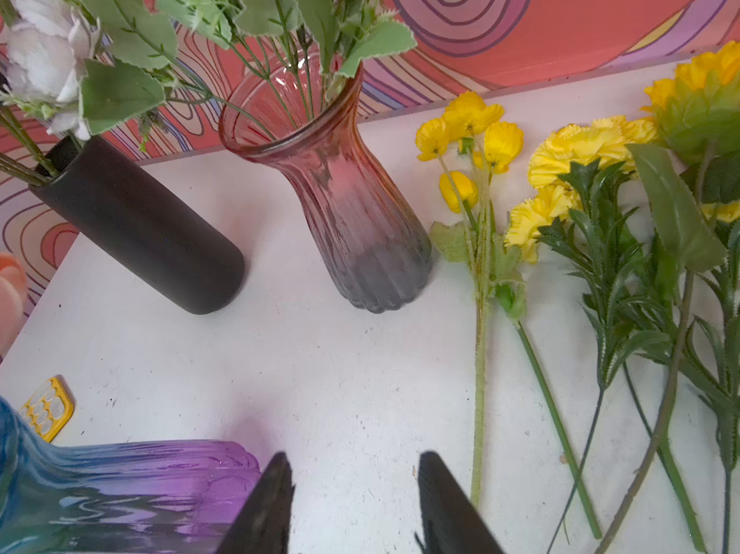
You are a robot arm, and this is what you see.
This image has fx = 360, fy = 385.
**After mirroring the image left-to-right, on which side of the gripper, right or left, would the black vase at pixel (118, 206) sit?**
Right

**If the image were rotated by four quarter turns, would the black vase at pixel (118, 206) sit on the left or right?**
Left

